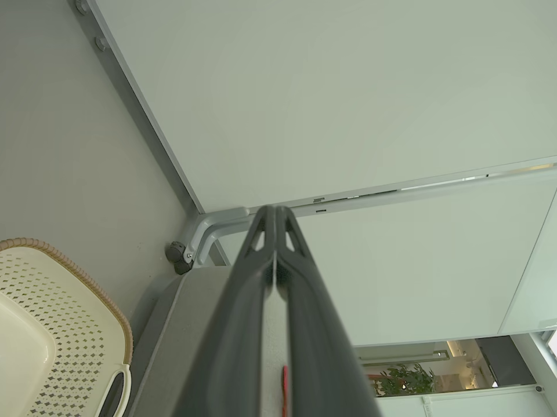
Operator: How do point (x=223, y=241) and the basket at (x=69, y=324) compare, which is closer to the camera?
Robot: basket at (x=69, y=324)
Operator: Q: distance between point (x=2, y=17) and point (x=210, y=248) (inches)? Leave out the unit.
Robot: 32.2
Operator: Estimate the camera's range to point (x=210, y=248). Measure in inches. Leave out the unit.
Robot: 41.4
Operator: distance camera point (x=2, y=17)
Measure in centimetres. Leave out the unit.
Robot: 46.6
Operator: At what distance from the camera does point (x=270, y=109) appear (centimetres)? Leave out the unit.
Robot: 76.1
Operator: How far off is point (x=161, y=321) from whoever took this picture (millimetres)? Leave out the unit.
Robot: 659
